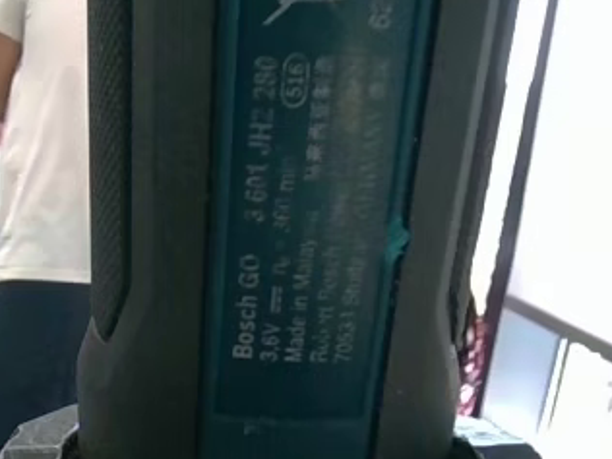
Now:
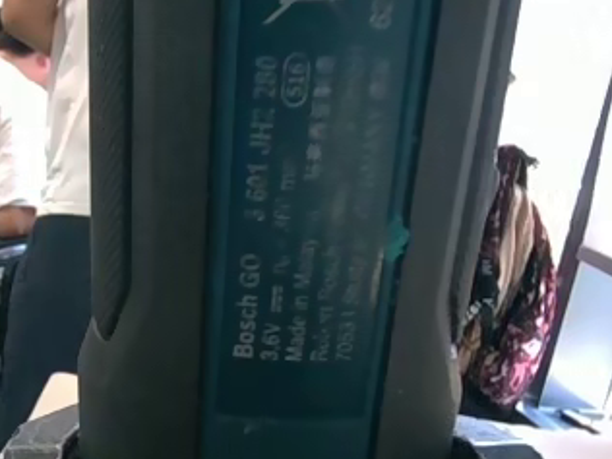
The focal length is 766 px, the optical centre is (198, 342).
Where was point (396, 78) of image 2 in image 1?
on the gripper
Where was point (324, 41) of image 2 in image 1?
on the gripper
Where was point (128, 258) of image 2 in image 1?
on the gripper
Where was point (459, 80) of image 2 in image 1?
on the gripper
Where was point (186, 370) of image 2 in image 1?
on the gripper
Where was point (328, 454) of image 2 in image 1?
on the gripper
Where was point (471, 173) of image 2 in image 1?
on the gripper
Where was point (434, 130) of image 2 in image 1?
on the gripper
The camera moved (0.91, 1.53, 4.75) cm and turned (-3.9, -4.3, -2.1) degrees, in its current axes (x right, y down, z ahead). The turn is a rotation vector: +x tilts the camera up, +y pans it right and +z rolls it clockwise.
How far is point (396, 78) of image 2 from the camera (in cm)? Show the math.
Match in image 1: it moves with the camera, so can't triangulate
Depth ≈ 5.7 cm
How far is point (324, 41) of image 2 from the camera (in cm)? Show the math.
Match in image 1: it moves with the camera, so can't triangulate
Depth ≈ 5.6 cm
